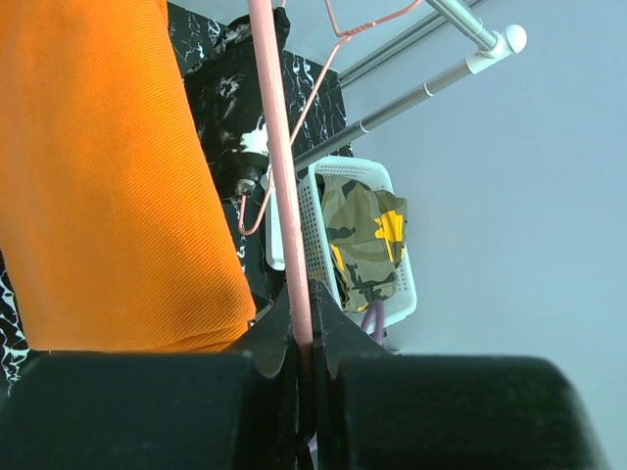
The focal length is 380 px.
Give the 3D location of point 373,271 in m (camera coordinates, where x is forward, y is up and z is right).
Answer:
(0.826, -0.071, 0.127)

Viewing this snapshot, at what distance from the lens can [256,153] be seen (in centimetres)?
43.9

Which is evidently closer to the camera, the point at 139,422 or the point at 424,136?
the point at 139,422

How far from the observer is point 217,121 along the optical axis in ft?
1.52

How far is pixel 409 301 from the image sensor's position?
863mm

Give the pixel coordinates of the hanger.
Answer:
(279, 147)

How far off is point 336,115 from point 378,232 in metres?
0.34

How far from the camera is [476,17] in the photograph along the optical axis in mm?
385

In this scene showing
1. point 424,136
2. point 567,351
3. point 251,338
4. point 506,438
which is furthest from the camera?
point 424,136

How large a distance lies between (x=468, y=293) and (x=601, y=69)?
1.579 feet

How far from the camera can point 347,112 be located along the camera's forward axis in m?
1.02

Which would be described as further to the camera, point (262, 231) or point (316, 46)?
point (316, 46)

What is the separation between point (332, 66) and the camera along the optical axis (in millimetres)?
999

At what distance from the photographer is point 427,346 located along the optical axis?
909 millimetres

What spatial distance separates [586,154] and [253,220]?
2.035ft

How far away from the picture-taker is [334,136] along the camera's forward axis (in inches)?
24.80

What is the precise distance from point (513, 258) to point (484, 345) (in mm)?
198

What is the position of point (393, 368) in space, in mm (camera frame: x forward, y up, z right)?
(39, -13, 8)
